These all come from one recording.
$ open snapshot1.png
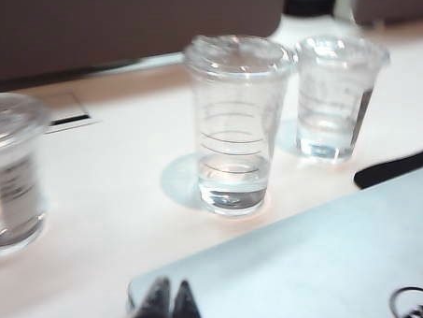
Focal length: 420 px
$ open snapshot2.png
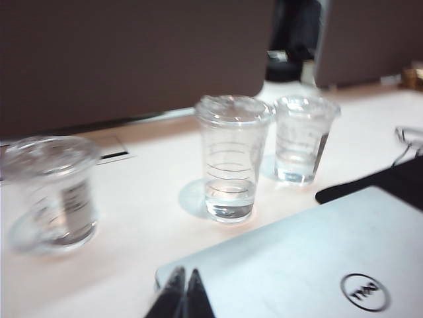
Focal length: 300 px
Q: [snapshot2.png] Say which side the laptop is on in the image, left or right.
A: Right.
